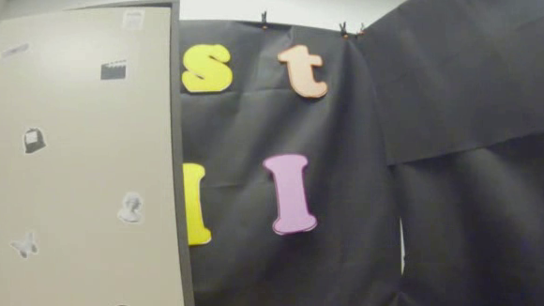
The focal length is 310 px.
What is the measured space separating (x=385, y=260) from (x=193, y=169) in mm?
736

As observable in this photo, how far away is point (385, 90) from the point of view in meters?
0.98

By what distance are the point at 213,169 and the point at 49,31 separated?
65.9cm

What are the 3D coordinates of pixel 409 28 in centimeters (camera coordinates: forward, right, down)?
(83.6, 45.6, -47.1)

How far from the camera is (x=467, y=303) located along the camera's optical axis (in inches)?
23.60

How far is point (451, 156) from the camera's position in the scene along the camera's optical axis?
2.404 ft

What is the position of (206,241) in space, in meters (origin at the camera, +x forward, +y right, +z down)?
(0.852, -0.193, 0.300)

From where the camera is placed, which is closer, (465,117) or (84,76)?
(84,76)

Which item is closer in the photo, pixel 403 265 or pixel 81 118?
pixel 81 118

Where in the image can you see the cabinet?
(80, 186)

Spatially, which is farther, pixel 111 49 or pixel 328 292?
pixel 328 292

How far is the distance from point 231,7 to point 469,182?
3.542 feet

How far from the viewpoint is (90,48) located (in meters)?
0.31

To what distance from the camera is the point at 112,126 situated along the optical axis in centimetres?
30.5

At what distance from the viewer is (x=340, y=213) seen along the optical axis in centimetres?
97.7

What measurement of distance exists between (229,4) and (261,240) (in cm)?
103.9

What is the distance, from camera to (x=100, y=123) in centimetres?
30.0

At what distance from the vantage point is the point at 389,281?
3.045 feet
